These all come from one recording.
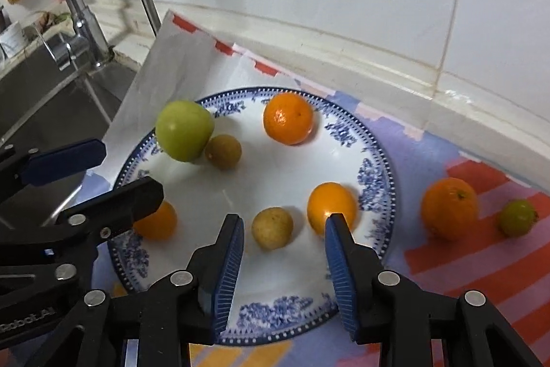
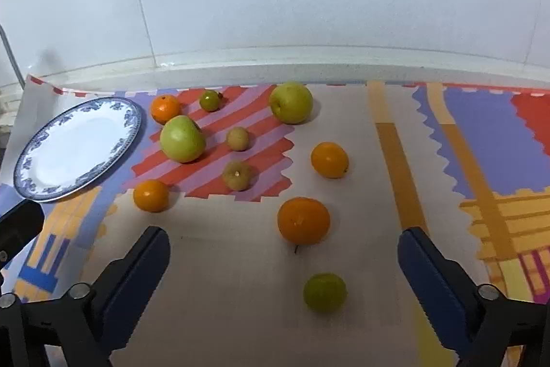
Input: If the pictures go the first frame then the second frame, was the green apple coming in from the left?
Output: Yes.
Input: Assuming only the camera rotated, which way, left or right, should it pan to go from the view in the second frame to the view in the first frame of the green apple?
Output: Right.
